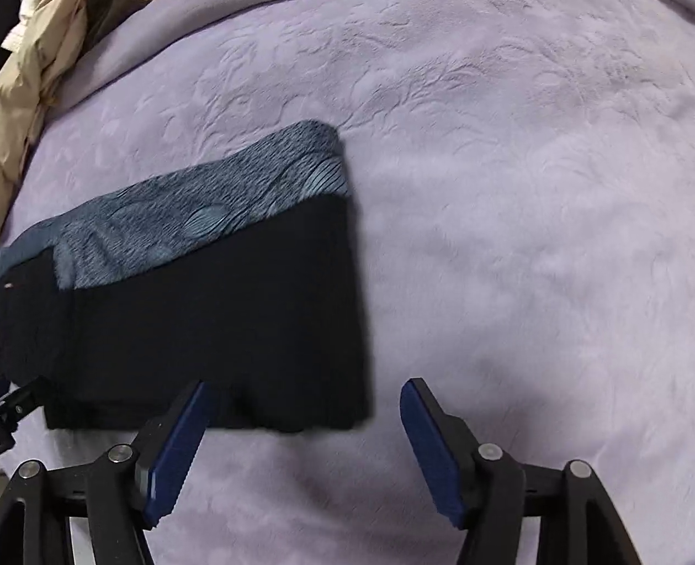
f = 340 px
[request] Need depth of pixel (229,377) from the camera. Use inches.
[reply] 6.1 inches.
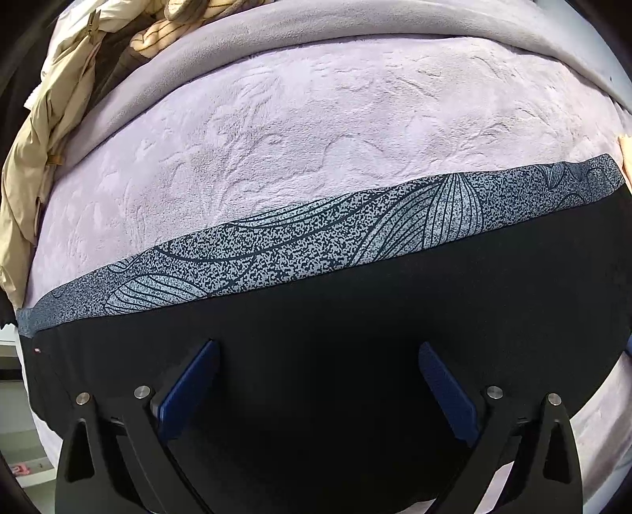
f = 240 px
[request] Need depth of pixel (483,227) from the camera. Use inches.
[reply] 4.0 inches.
